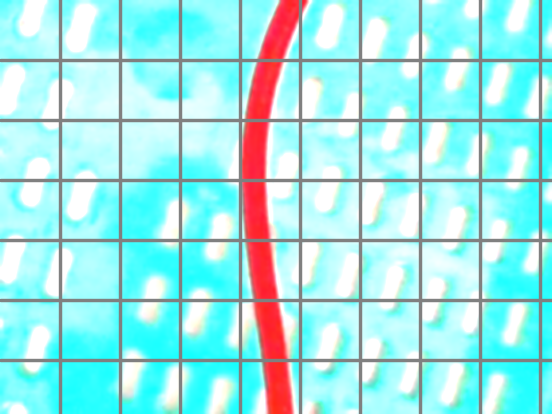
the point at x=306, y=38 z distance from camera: 149 millimeters.
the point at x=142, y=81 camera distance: 145 millimeters.
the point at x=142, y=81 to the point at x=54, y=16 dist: 20 millimeters.
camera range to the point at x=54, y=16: 143 millimeters.
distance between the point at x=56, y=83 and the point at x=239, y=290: 51 millimeters.
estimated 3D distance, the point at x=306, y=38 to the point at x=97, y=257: 57 millimeters.
